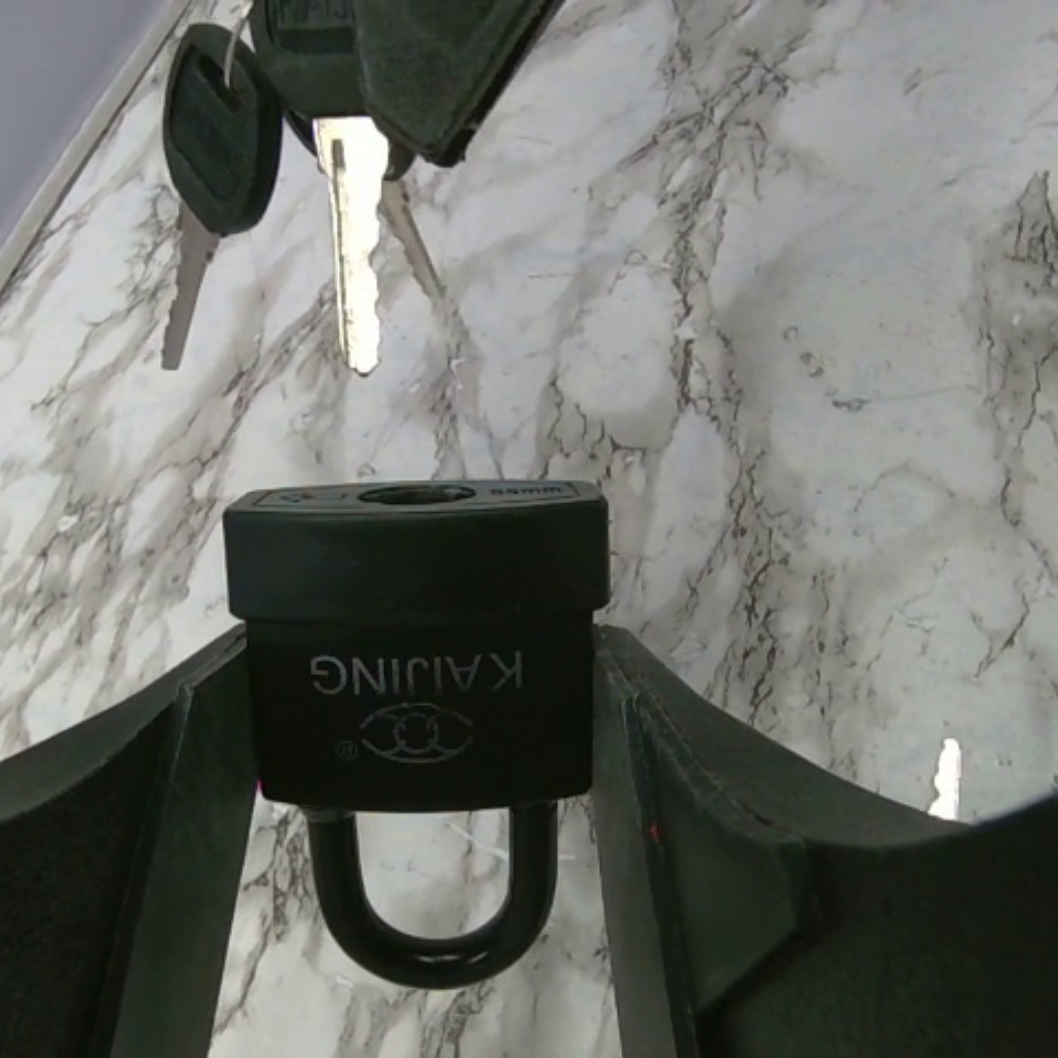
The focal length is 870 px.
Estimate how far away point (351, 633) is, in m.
0.123
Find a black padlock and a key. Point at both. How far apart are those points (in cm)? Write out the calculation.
Black padlock: at (419, 616), depth ~ 12.1 cm
Key: at (439, 60), depth ~ 11.3 cm
Gap in the image plane ~ 7.4 cm
Depth gap = 12.1 - 11.3 = 0.8 cm
Straight-line distance = sqrt(gap in the image plane**2 + depth gap**2) = sqrt(7.4**2 + 0.8**2) = 7.4 cm
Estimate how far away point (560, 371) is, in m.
0.332
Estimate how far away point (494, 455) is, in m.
0.326
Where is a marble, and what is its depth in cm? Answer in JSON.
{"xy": [801, 270], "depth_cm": 31.4}
